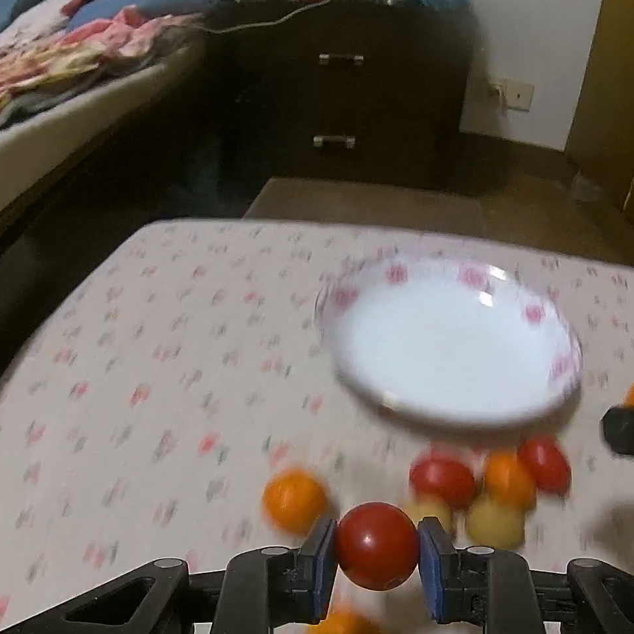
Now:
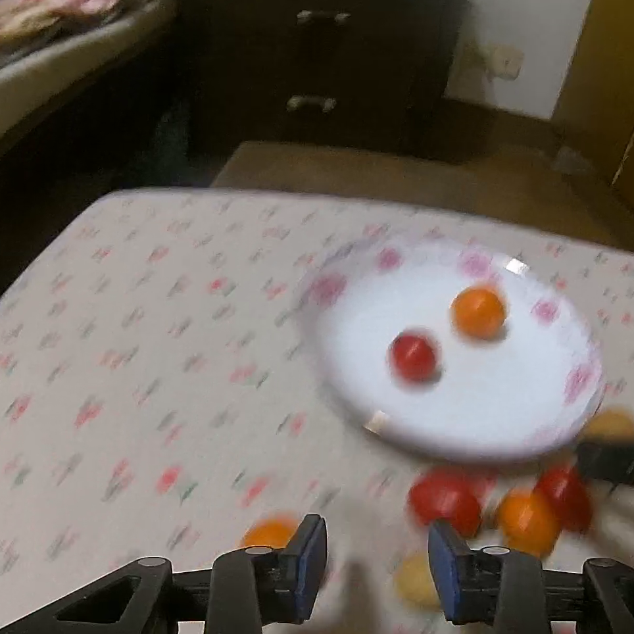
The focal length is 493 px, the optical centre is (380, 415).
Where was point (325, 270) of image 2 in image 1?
[341, 283]
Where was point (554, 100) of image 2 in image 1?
[566, 131]
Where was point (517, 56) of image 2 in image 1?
[528, 89]
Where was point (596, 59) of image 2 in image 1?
[603, 88]
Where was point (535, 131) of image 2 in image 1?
[549, 162]
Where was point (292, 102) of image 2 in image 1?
[316, 139]
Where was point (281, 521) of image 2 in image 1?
[299, 469]
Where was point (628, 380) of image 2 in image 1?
[612, 372]
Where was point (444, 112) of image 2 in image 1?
[461, 146]
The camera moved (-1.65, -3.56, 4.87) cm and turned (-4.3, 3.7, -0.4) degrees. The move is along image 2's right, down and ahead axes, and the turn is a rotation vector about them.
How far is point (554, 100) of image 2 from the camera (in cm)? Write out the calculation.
Same point in image 1: (566, 131)
Lens distortion: too large to triangulate
Estimated depth ≈ 125.1 cm
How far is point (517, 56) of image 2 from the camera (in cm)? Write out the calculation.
Same point in image 1: (528, 89)
Lens distortion: too large to triangulate
Estimated depth ≈ 114.2 cm
